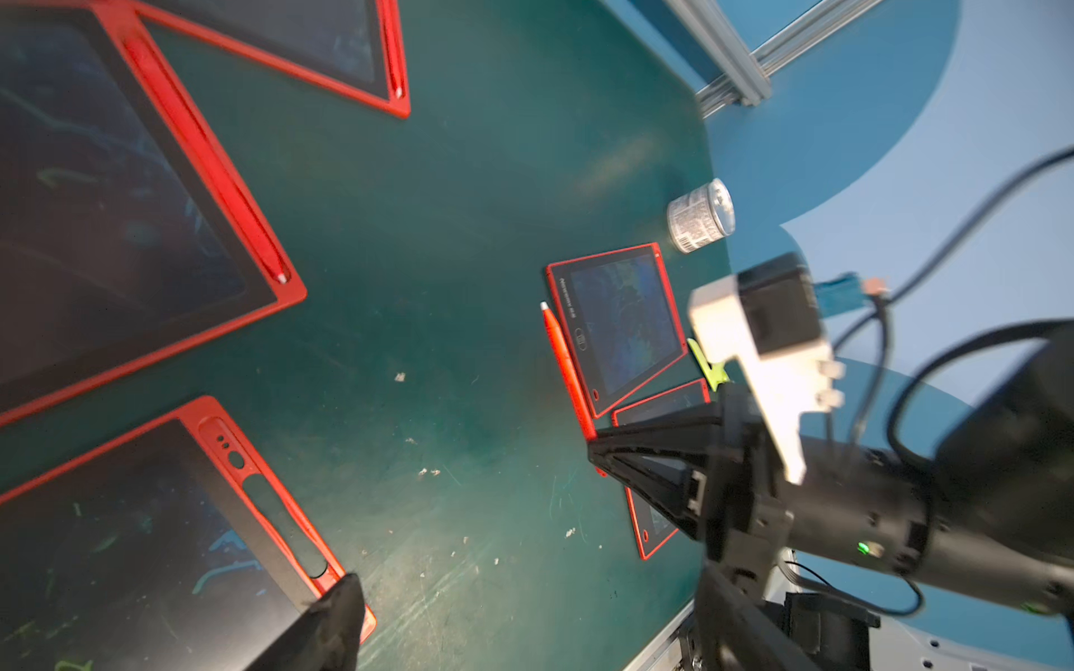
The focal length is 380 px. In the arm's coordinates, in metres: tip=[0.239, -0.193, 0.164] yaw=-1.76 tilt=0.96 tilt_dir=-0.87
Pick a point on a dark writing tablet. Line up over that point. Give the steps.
Dark writing tablet: at (609, 289)
Going straight down, the gripper lands at: (345, 514)
Gap right in the image ≈ 0.244 m
Gap up in the image ≈ 0.189 m
Image right, in the arm's axes = (cos(yaw), sin(yaw)) = (cos(-1.76), sin(-1.76)) = (-0.188, -0.982)
Image up, in the arm's axes = (-sin(yaw), cos(yaw)) = (0.982, -0.188)
Move = gap right × image right + gap up × image up = 0.244 × (-0.188, -0.982) + 0.189 × (0.982, -0.188) = (0.140, -0.275) m
New position = tip + move = (0.239, -0.193) + (0.140, -0.275) = (0.379, -0.468) m
Distance to move = √(0.140² + (-0.275)²) = 0.309 m
Lined up before the move (within 0.02 m)? 0.309 ≥ 0.02, so no
